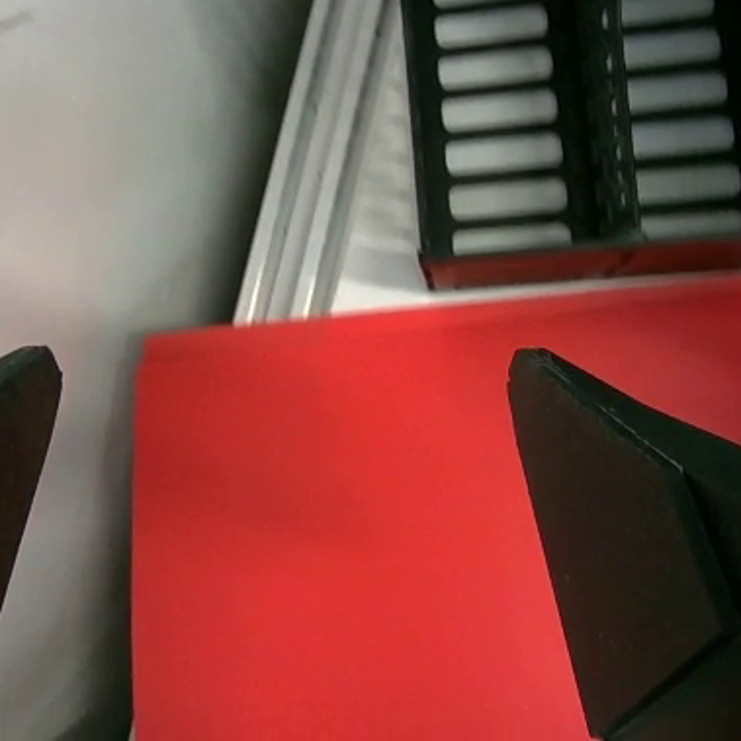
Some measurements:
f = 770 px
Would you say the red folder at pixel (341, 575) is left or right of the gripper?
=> right
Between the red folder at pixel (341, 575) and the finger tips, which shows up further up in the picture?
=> the finger tips
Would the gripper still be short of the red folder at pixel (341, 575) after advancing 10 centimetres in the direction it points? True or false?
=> false
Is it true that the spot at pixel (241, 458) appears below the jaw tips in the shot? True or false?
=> true
